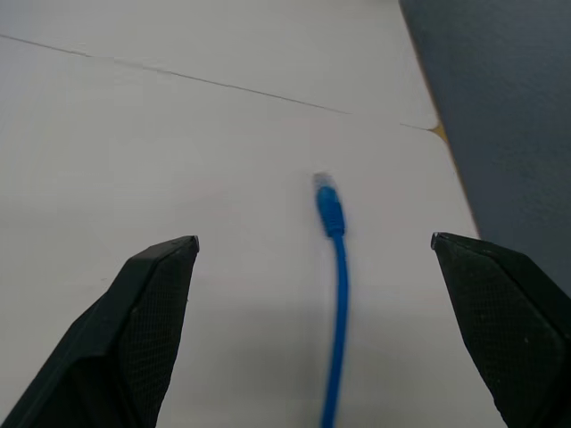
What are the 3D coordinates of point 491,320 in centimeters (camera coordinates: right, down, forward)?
(4.4, 2.2, 7.4)

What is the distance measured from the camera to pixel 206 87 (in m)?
0.259

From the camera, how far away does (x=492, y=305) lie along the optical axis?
0.073m

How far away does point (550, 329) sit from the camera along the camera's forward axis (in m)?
0.059

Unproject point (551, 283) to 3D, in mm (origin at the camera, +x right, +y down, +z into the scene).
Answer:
(52, 13, 67)

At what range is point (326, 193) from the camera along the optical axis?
7.77 inches

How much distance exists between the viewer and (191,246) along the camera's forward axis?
0.320ft

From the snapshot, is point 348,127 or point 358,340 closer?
point 358,340

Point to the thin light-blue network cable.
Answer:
(342, 294)

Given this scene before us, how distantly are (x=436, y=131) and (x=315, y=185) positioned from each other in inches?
5.81

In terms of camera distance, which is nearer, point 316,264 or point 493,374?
point 493,374

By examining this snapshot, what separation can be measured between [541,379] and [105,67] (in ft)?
0.921

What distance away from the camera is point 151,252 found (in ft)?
0.273

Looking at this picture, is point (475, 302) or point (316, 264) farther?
point (316, 264)

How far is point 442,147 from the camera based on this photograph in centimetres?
29.3

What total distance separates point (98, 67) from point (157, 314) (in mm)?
233

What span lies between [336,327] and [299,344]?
21 millimetres

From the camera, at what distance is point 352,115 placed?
0.289m
